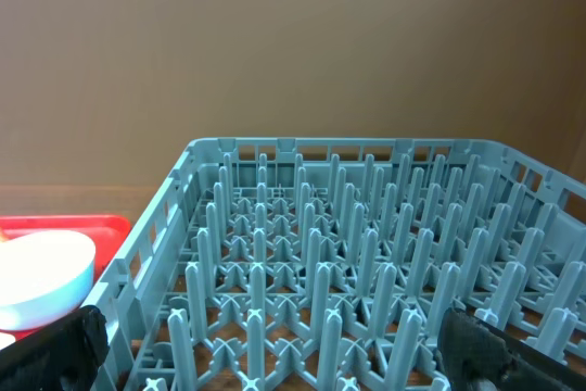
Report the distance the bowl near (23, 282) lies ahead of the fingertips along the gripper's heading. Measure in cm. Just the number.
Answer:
20.4
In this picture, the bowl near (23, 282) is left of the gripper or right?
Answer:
left
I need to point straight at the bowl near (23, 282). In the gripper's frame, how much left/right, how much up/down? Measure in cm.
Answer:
24.7 to the left, 15.1 down
